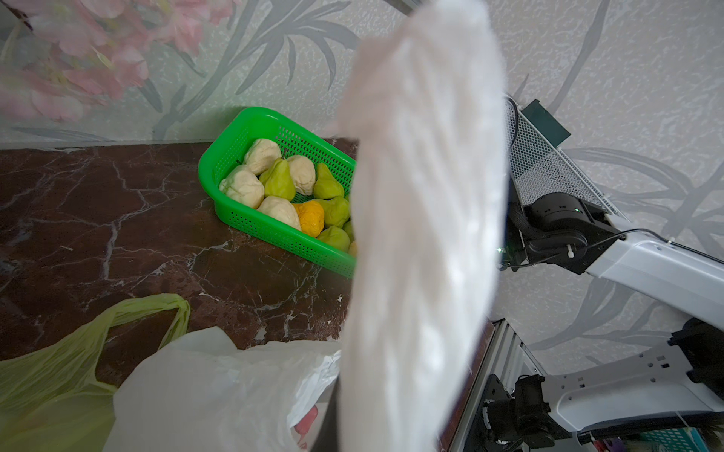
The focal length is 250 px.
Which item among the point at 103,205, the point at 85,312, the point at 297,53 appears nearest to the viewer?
the point at 85,312

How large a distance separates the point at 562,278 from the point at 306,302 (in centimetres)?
66.4

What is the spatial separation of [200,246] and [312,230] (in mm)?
180

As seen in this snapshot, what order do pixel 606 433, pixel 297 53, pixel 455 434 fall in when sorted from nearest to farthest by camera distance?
pixel 455 434
pixel 297 53
pixel 606 433

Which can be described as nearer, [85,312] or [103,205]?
[85,312]

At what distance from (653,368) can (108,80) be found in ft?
2.79

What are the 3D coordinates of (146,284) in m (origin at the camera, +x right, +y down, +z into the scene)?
(-0.287, 0.075, 0.340)

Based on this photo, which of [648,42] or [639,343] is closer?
[648,42]

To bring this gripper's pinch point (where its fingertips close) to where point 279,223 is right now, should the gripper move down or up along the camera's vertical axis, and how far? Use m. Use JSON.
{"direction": "up", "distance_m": 0.051}

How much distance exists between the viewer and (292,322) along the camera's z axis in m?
0.42

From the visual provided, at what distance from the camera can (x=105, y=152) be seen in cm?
40.1

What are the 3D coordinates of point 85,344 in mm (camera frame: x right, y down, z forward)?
(-238, 97, 219)

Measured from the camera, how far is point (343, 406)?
68 millimetres

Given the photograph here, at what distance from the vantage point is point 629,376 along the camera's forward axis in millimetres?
354

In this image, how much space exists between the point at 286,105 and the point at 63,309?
1.687 feet

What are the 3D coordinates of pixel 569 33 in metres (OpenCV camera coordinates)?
(0.460, -0.394, 0.558)

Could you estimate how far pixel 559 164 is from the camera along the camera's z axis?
1.885 feet

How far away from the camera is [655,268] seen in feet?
0.90

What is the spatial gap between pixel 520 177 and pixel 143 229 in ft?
2.47

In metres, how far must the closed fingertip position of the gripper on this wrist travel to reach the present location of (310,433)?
0.19

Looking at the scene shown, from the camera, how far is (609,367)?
379 mm

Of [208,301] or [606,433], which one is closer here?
[208,301]

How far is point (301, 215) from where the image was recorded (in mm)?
476

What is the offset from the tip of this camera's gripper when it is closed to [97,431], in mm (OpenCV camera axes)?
(-217, 109, 113)

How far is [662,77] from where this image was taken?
0.49m

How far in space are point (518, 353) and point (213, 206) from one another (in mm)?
849

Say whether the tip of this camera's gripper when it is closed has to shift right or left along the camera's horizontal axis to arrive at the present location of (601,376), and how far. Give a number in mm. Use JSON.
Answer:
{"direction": "right", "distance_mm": 362}
